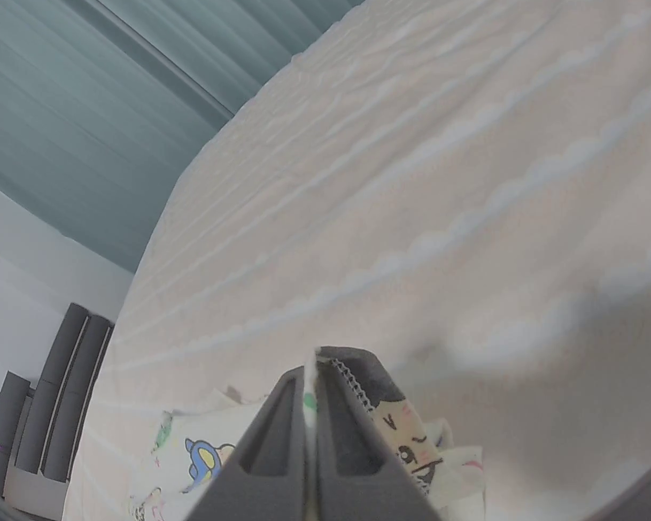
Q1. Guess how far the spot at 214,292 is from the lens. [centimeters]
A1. 34.1 cm

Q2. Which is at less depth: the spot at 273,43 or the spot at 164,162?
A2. the spot at 273,43

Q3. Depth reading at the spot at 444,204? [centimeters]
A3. 17.7 cm

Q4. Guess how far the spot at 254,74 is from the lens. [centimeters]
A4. 108.5 cm

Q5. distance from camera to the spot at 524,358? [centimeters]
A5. 10.8 cm

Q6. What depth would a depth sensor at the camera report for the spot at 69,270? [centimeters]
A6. 160.5 cm

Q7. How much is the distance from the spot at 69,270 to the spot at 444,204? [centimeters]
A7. 248.5 cm

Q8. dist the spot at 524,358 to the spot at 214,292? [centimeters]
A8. 32.8 cm

